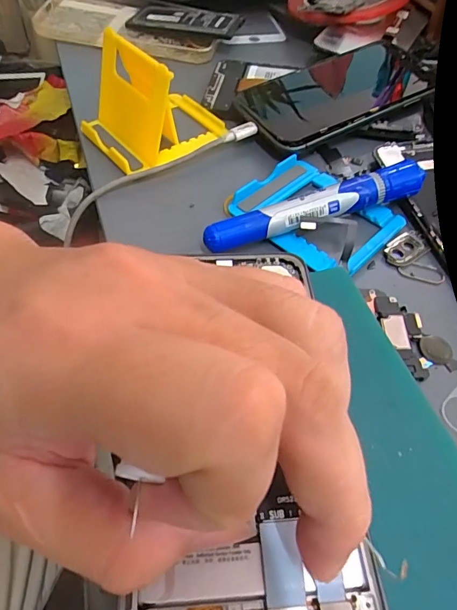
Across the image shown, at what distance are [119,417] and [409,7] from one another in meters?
0.450

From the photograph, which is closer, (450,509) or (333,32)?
(450,509)

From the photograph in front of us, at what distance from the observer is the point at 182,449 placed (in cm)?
6.9

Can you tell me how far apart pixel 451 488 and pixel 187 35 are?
38.4 centimetres

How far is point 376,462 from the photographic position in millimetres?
156

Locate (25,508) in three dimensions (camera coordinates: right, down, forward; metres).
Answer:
(-0.050, 0.050, 0.105)

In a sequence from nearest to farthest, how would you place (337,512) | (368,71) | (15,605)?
1. (337,512)
2. (15,605)
3. (368,71)

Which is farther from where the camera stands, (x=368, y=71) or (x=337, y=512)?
(x=368, y=71)

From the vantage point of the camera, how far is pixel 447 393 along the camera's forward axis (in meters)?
0.191

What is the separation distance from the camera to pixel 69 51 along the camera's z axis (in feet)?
1.237

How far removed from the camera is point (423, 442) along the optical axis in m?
0.161

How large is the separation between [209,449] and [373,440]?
11.2 centimetres

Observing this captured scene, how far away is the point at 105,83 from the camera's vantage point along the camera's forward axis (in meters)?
0.278

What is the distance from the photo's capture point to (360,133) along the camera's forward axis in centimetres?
29.9

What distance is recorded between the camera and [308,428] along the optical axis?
8.9 centimetres

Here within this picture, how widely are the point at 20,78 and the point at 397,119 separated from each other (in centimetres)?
121.4

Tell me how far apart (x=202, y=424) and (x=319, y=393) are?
33 mm

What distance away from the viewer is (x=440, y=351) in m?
0.202

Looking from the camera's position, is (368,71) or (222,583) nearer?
(222,583)

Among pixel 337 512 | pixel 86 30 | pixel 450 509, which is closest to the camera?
pixel 337 512

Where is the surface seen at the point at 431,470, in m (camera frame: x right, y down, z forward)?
(0.074, 0.060, 0.155)

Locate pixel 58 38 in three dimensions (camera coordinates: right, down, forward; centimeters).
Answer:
(-14.6, -22.9, 36.8)

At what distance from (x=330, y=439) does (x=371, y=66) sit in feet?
1.642
